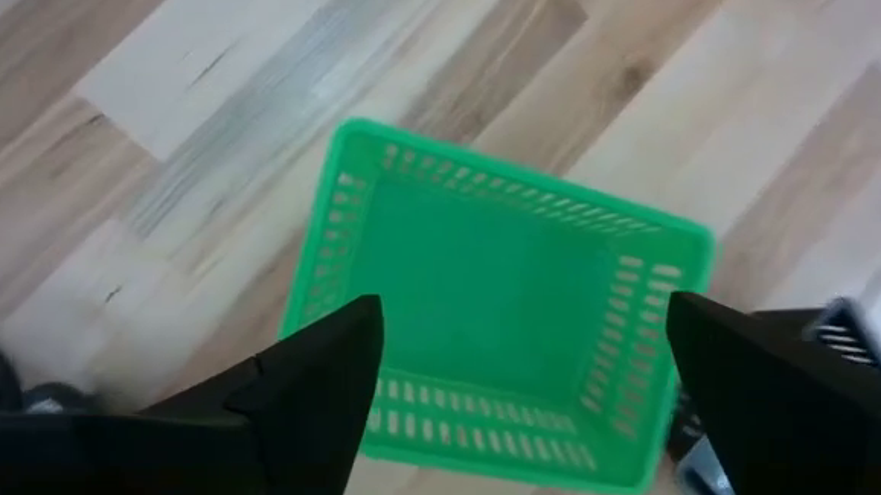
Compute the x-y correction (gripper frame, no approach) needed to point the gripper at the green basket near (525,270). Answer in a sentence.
In the end effector's frame, pointing the fingers straight at the green basket near (525,270) calls for a shift of 11 mm to the right and 46 mm down.
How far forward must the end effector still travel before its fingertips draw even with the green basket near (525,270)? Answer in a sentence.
Counting only the direction the gripper points, the green basket near (525,270) is ahead of the jaw tips by 124 mm.
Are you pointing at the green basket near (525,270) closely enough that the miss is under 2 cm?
no
